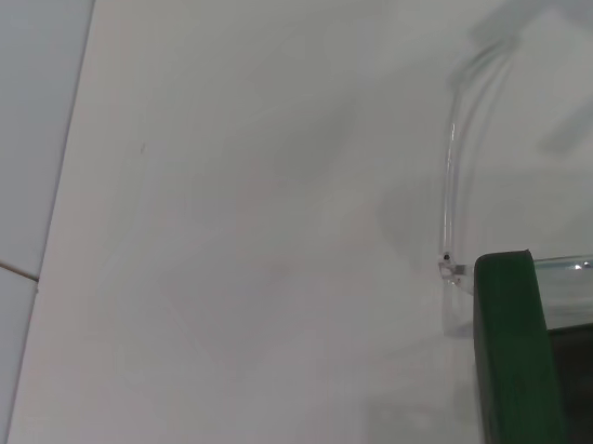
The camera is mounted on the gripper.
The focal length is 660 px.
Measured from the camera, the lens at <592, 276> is 26 cm away.
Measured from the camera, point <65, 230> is 45 cm away.
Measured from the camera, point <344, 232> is 33 cm away.
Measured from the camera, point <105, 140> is 47 cm away.
